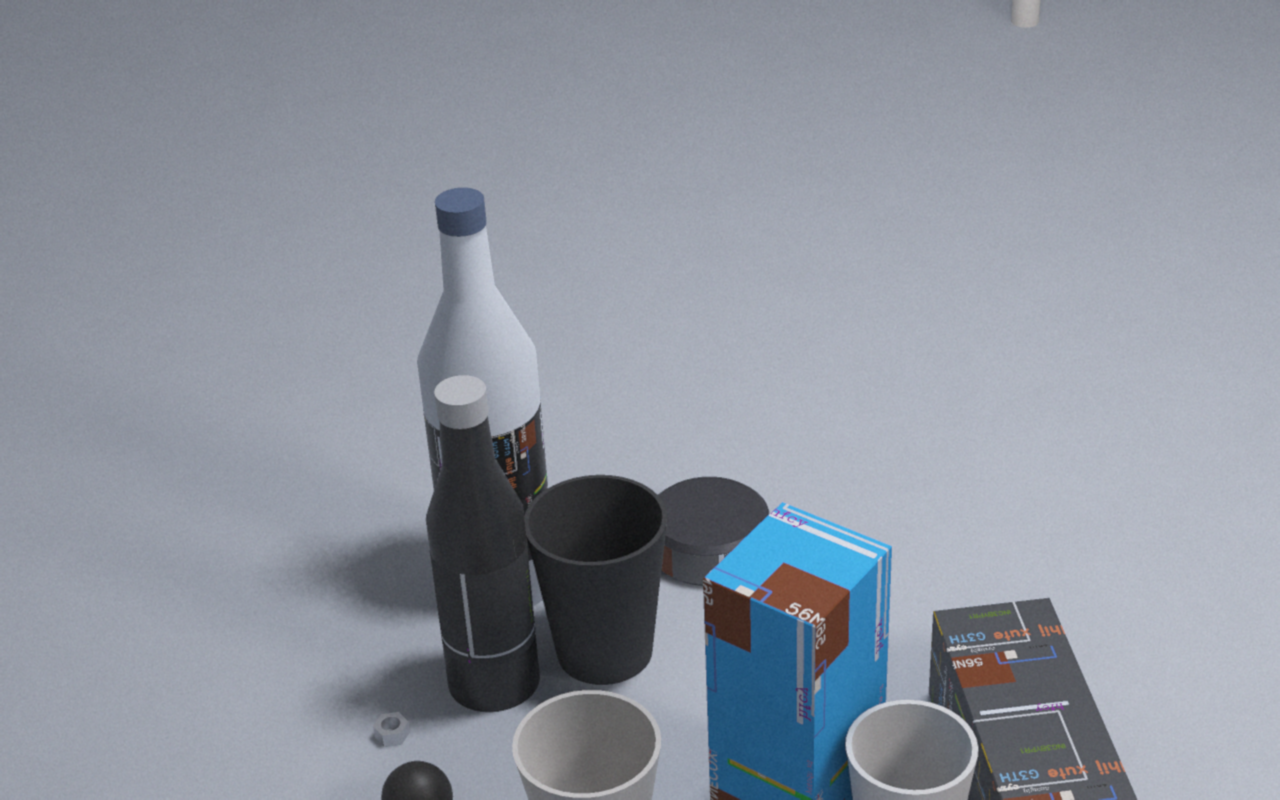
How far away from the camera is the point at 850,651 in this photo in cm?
109.6

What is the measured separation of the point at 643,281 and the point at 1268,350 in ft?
1.66

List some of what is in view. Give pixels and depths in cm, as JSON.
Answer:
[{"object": "cup", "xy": [603, 594], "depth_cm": 124.4}, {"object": "bottle", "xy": [479, 560], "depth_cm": 121.3}]

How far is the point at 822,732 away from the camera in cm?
110.0

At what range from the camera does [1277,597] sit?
134.2 cm

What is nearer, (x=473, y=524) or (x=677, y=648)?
(x=473, y=524)

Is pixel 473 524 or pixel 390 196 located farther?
pixel 390 196

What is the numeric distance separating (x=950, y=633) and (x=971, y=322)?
45.7cm

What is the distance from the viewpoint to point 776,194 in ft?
5.92

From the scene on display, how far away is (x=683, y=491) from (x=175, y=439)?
0.41 m

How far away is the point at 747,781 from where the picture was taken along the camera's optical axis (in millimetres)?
1150

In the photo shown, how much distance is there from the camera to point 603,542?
4.330 feet

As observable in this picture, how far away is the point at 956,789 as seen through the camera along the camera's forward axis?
42.93 inches

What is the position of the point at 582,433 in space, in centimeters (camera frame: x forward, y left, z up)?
(152.5, 4.4, -2.5)

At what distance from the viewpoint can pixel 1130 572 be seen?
1.37 m

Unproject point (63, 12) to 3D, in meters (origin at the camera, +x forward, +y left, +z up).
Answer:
(2.193, 0.627, 0.421)

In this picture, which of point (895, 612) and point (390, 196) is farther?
point (390, 196)

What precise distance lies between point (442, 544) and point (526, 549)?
57 mm
